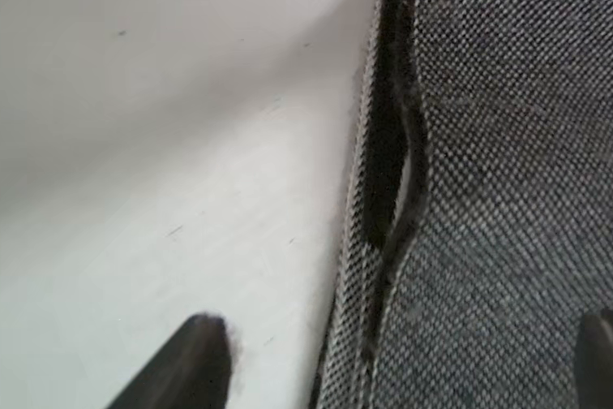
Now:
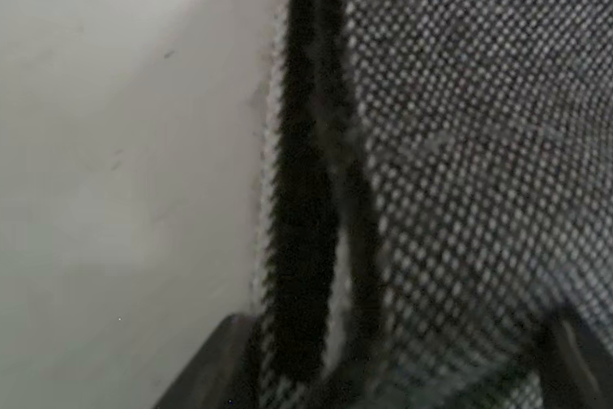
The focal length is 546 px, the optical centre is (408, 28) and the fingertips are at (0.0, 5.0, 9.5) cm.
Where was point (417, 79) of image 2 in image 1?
[454, 67]
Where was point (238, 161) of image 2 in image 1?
[344, 111]
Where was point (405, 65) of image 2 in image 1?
[448, 58]
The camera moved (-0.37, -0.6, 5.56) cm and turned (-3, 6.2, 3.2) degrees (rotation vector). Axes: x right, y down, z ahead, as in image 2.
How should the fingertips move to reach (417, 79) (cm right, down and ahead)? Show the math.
In image 1: (454, 67)
Lens distortion: small
Corrected for the turn = (454, 67) rotated by (3, -6.2, -3.2) degrees = (396, 37)
Disparity in y = 37 - 79 = -42 px
Pixels from centre = 37 - 28 = 9 px
Depth = (focal length * move down - pixels from centre * move ahead) / disparity = (546 * (-0.6) - 9 * 5.56) / (-42) = (-327.6 - 50.04) / (-42) = -377.64 / (-42) = 9.0 cm
Right of the camera = (x - centre x) * depth / focal length = (417 - 408) * 9.0 / 546 = 0.1 cm
Down from the camera = (y - centre y) * depth / focal length = (79 - 28) * 9.0 / 546 = 0.8 cm
From the fingertips = (right, down, depth) - fingertips = (0.1, 0.8, 9.0) - (0.0, 5.0, 9.5) = (0.1, -4.2, -0.5) cm
Between the fingers? no
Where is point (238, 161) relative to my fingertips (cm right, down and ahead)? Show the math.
In image 1: (344, 111)
Lens distortion: small
Corrected for the turn = (344, 111) rotated by (3, -6.2, -3.2) degrees = (288, 88)
Disparity in y = 88 - 161 = -73 px
Pixels from centre = 88 - 28 = 60 px
Depth = (focal length * move down - pixels from centre * move ahead) / disparity = (546 * (-0.6) - 60 * 5.56) / (-73) = (-327.6 - 333.6) / (-73) = -661.2 / (-73) = 9.1 cm
Right of the camera = (x - centre x) * depth / focal length = (238 - 408) * 9.1 / 546 = -2.8 cm
Down from the camera = (y - centre y) * depth / focal length = (161 - 28) * 9.1 / 546 = 2.2 cm
From the fingertips = (right, down, depth) - fingertips = (-2.8, 2.2, 9.1) - (0.0, 5.0, 9.5) = (-2.8, -2.8, -0.4) cm
Between the fingers? no
